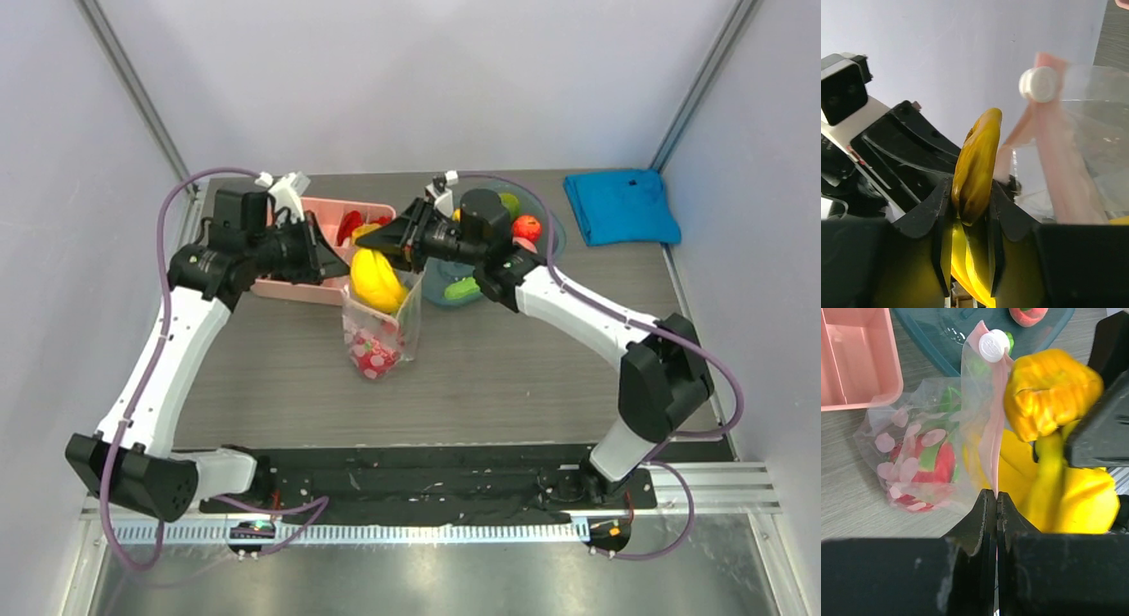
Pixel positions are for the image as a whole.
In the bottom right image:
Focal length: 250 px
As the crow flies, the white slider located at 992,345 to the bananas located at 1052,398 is 0.048 m.
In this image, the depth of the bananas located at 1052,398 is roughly 0.122 m.
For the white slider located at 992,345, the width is 0.018 m.
